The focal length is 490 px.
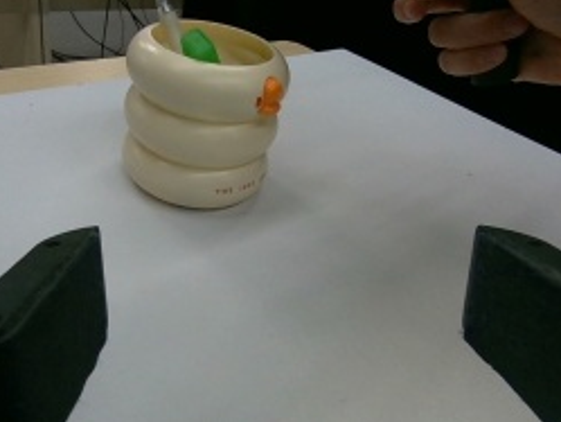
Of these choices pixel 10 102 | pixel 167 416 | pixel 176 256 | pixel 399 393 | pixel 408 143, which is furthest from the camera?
pixel 408 143

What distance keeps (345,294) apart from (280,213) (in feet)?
0.265

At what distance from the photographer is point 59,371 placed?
0.234 feet

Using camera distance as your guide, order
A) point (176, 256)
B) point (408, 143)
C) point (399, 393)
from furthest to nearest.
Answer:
1. point (408, 143)
2. point (176, 256)
3. point (399, 393)

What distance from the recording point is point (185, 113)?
281 mm

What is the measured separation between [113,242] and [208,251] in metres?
0.056

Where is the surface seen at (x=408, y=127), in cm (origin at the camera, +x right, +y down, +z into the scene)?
(13.3, -8.7, 52.4)

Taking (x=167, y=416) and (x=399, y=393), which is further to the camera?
(x=399, y=393)

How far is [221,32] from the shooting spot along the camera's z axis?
0.339 m

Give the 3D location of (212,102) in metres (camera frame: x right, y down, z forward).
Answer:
(-0.038, -0.061, 0.275)

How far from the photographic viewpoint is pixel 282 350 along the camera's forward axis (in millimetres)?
249

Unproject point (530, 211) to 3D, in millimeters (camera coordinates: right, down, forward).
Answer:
(212, 0, 431)

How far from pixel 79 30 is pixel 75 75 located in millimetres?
1756

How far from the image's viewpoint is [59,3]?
1.588 metres

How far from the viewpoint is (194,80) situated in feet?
0.885

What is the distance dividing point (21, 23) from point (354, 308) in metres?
1.789

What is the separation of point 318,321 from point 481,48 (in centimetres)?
17.5

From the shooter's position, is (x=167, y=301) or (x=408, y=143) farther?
(x=408, y=143)

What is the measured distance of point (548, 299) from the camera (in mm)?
82

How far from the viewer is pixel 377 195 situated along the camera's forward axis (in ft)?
1.306

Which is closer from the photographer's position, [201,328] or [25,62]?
[201,328]

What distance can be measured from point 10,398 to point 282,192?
313 millimetres

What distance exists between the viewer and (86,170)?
1.097ft
